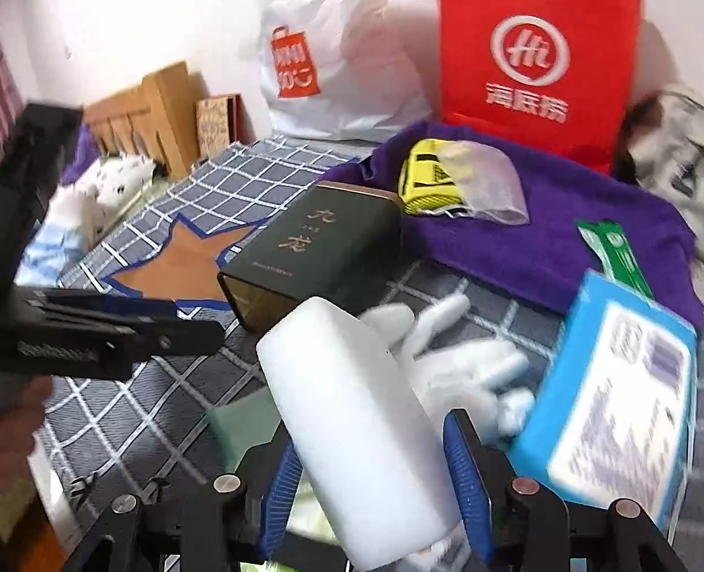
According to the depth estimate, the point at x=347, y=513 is 2.9 inches from the camera.
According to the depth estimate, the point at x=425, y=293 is 10.3 inches from the camera.
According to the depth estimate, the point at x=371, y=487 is 3.0 inches from the camera.
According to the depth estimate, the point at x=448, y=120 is 16.6 inches from the camera.
